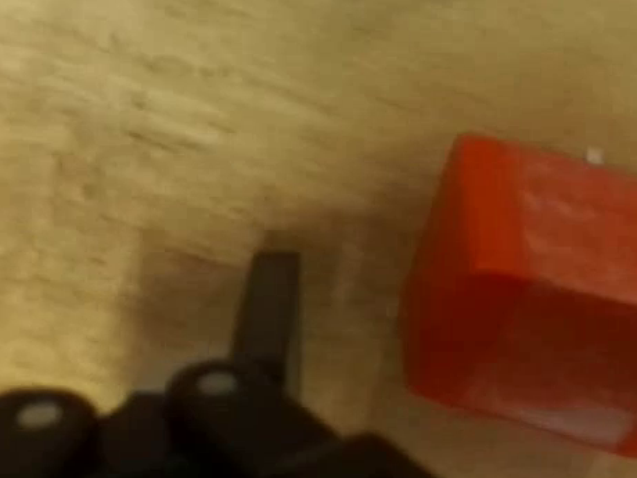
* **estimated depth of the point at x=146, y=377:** 0.169 metres
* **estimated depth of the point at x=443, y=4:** 0.155 metres
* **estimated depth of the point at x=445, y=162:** 0.161 metres
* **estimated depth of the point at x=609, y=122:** 0.159 metres
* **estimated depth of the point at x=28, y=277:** 0.165 metres
